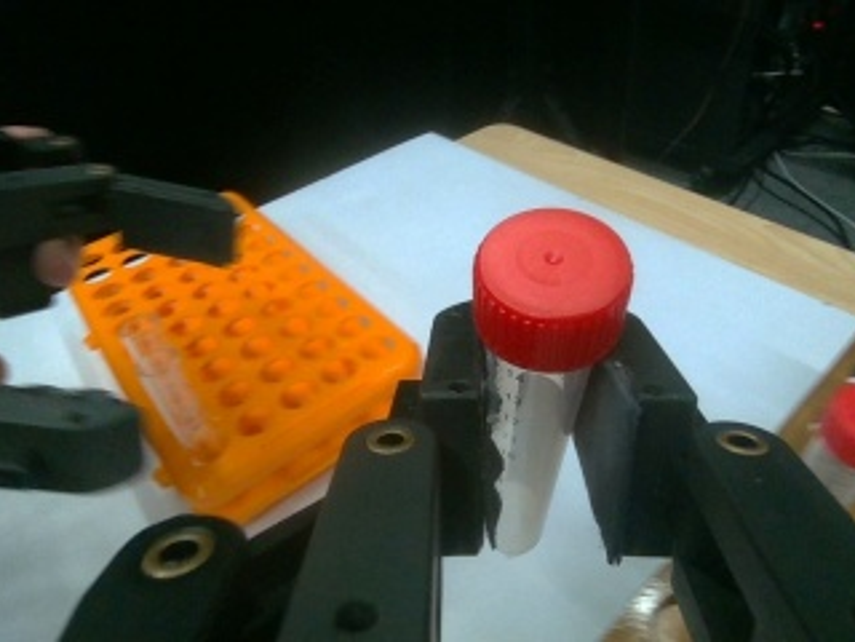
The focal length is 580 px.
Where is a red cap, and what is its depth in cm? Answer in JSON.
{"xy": [551, 271], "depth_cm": 7.4}
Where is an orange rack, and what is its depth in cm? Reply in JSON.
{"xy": [257, 359], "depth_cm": 29.0}
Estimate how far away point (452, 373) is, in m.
0.080
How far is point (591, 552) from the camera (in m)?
0.254
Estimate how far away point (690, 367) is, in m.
0.330
